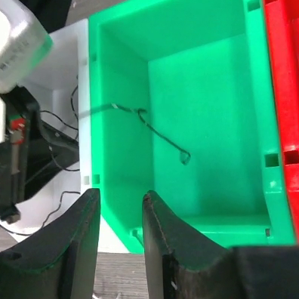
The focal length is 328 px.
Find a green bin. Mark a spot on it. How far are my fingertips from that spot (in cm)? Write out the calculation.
Where the fingertips would meet: at (119, 197), depth ≈ 14.9 cm
Green bin: at (172, 71), depth ≈ 28.7 cm
Forward = object depth − fingertip depth = 28.7 − 14.9 = 13.8 cm
Right of the fingertips ≈ 4.4 cm
Down from the fingertips ≈ -9.4 cm
Straight-line distance = √(forward² + right² + down²) = √(13.8² + 4.4² + (-9.4)²) = 17.3 cm
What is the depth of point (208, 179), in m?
0.262
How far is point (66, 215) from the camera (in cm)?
10.9
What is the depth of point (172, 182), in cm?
27.7
